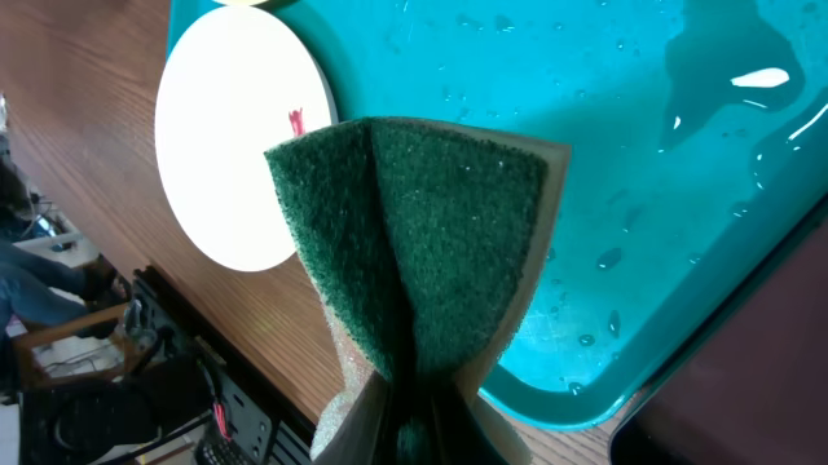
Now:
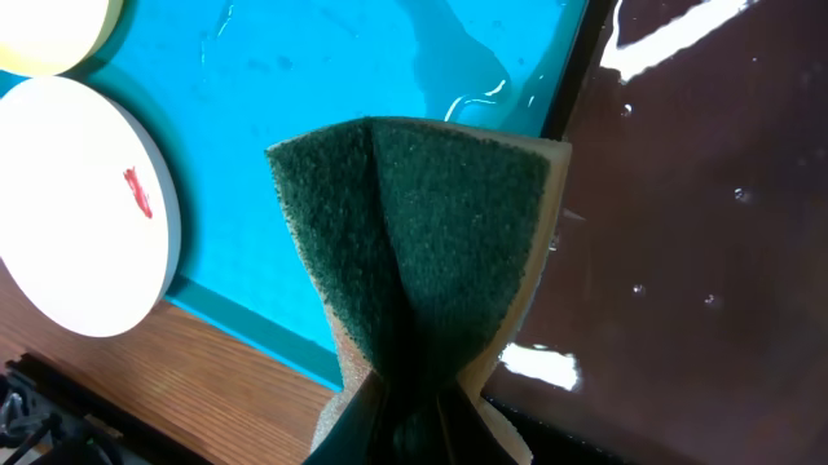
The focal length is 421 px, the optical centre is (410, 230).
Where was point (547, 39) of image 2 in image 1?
out of view
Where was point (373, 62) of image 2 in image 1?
[614, 37]
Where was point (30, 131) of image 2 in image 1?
[210, 57]
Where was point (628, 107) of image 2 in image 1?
out of view
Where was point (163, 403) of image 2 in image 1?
[266, 343]
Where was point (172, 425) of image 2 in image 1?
[270, 366]
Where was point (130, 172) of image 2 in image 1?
[296, 114]
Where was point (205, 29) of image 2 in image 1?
out of view
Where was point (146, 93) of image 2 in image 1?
[334, 36]
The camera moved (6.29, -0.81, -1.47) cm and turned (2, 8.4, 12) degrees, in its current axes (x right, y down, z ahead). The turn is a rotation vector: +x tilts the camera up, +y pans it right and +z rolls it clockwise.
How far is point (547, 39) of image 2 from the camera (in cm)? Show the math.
In image 1: out of view, so can't triangulate
Depth by eye ≈ 18.3 cm
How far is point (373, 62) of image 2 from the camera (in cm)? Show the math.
In image 1: (614, 37)
Lens distortion: small
Corrected for the turn = (614, 37) rotated by (-2, -8.4, -12) degrees = (501, 34)
Parallax in x = 501 - 373 = 128 px
Pixels from centre = 501 - 410 = 91 px
Depth = (focal length × move right - pixels from centre × move ahead) / parallax = (421 × 6.29 - 91 × (-1.47)) / 128 = (2648.09 - (-133.77)) / 128 = 2781.86 / 128 = 21.7 cm
